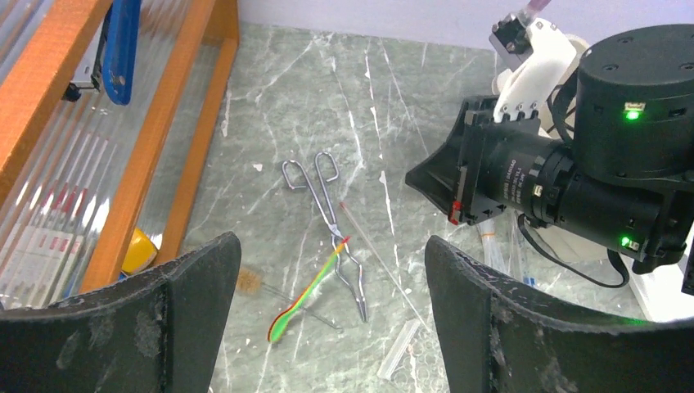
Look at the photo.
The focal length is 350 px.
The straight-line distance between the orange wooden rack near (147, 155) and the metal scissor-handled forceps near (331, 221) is 24.4 cm.
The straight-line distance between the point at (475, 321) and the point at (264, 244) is 37.9 cm.
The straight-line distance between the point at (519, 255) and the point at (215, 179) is 44.3 cm.
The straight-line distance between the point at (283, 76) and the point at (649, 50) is 47.7 cm.
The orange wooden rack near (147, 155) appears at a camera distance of 29.1 cm.
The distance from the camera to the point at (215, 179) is 46.3 cm.
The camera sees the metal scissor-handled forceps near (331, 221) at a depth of 47.5 cm.
